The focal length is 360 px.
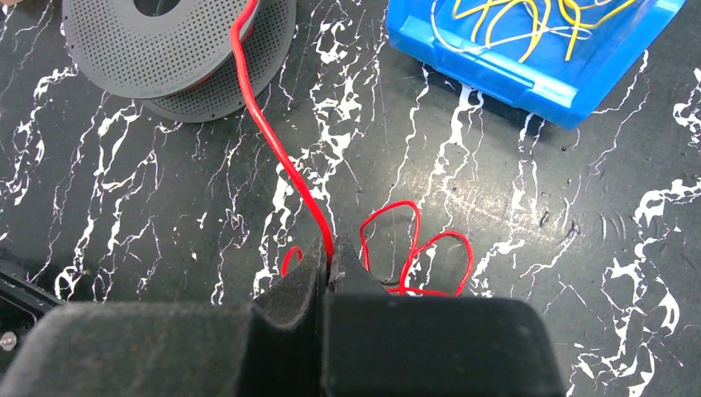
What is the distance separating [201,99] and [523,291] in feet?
1.107

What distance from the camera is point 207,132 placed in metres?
0.351

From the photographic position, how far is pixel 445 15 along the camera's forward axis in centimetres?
29.1

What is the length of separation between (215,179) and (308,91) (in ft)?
0.402

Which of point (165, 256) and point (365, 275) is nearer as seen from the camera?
point (365, 275)

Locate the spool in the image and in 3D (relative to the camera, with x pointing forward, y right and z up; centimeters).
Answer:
[165,50], at (29.0, -15.1, 12.4)

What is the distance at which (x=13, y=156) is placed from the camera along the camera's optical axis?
1.329ft

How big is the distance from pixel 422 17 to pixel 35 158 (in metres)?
0.437

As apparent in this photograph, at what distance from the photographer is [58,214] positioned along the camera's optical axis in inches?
15.06

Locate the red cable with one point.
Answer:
(289, 167)

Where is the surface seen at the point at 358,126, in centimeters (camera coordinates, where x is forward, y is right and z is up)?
(31.7, 0.6, 6.6)

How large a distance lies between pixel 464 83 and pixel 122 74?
11.04 inches

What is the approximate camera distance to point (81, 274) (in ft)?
1.206

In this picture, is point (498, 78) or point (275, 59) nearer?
point (498, 78)

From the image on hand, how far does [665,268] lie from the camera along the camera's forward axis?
25.4cm

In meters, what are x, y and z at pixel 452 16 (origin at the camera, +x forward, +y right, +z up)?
(0.295, 0.084, 0.153)

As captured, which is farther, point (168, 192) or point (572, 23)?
point (168, 192)

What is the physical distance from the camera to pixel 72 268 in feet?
1.217

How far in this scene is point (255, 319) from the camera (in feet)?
0.126
